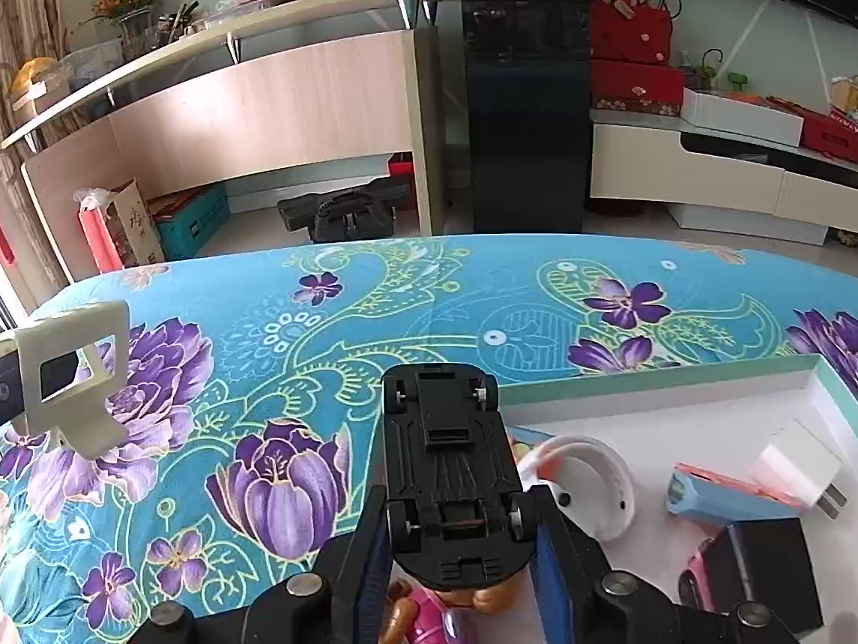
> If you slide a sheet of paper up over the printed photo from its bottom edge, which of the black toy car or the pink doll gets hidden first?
the pink doll
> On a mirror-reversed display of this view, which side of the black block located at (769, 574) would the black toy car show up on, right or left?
right
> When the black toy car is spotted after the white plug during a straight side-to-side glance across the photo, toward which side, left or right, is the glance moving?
left
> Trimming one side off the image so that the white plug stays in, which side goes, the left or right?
left
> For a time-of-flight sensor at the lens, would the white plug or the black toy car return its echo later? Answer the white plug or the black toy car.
the white plug
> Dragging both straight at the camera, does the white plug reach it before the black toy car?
no
